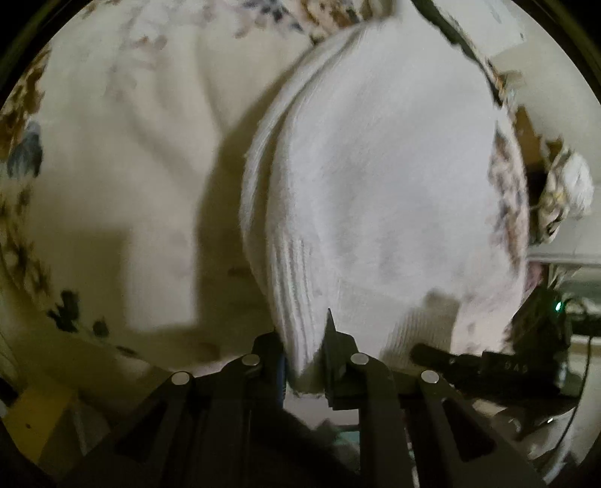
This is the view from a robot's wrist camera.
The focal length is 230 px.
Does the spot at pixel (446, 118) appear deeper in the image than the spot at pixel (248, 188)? yes
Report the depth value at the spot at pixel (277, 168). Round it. The spot at pixel (277, 168) sits about 10 cm away.
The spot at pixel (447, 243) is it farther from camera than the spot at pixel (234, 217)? yes
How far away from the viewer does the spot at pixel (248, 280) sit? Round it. I'd say 13 cm.
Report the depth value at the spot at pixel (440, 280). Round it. Estimated at 19 cm.
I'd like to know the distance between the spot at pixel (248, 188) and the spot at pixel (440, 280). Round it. I'd say 20 cm.
